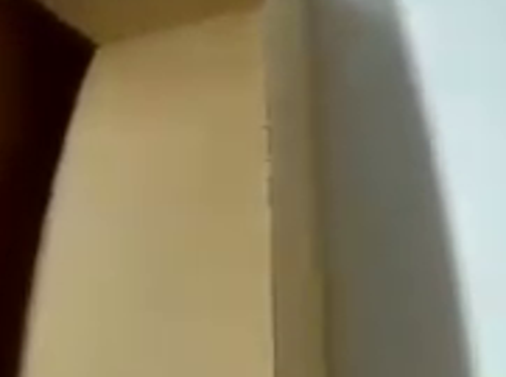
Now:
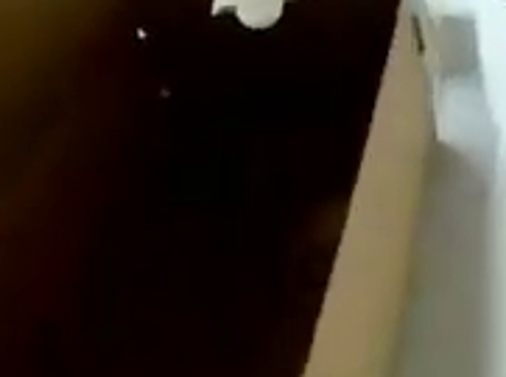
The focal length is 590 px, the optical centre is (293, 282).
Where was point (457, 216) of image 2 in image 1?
[356, 94]
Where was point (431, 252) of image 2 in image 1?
[329, 143]
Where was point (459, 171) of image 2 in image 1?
[356, 38]
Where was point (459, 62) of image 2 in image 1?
out of view
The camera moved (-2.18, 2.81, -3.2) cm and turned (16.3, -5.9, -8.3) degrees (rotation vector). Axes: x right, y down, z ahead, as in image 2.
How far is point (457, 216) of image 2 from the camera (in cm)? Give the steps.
Match in image 1: (356, 94)
Lens distortion: too large to triangulate
Estimated depth ≈ 27.2 cm
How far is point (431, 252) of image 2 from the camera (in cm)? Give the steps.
Match in image 1: (329, 143)
Lens distortion: small
With the camera's turn undone = (329, 143) rotated by (-16.3, 5.9, 8.3) degrees = (397, 323)
Shift in y = 323 - 252 = 71 px
Pixels from centre = 323 - 282 = 41 px
Depth = (focal length · move down - pixels from centre · move ahead) / shift = (590 · 2.81 - 41 · (-3.2)) / 71 = (1657.9 - (-131.2)) / 71 = 1789.1 / 71 = 25.2 cm
